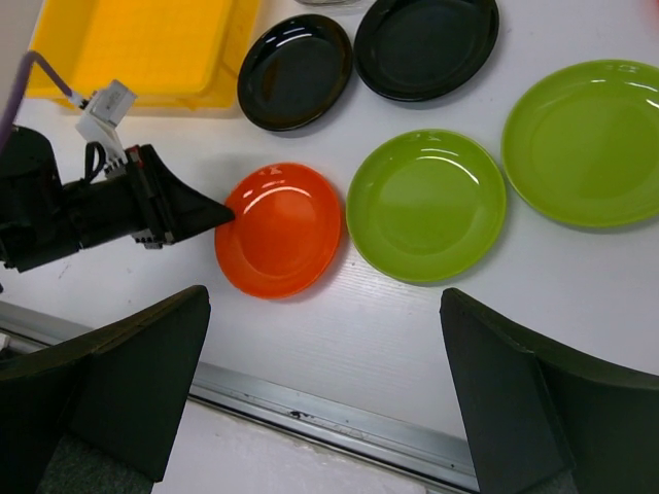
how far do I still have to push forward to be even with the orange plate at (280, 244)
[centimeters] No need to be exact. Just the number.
20

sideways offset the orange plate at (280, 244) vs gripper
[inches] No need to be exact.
2 left

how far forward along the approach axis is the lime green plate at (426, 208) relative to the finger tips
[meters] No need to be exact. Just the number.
0.20

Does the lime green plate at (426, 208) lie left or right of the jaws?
right

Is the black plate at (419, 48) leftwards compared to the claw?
Nope.

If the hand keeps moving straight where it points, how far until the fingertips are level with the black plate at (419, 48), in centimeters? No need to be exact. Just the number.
36

